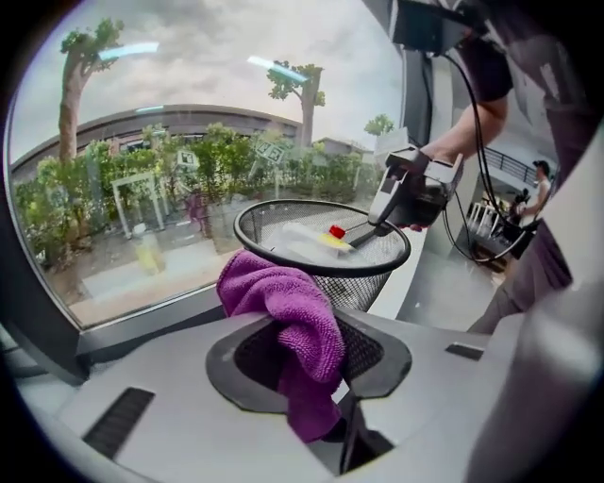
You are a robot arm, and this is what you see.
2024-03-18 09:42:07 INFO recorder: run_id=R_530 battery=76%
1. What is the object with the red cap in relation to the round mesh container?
Inside it, near the rim
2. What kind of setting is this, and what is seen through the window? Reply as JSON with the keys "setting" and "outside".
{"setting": "indoors, beside a large window", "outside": "trees, a hedge and a low building"}
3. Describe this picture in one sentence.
A fisheye view from a gripper holding a purple cloth shows a mesh basket by a large window, with a person's arm and another gripper device reaching over it.
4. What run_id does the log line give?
R_530
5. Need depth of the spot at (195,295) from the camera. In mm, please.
302mm.
